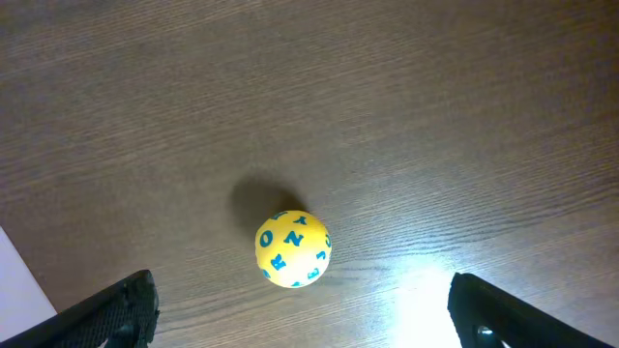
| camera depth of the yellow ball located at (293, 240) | 247 mm |
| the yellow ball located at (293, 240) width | 62 mm |
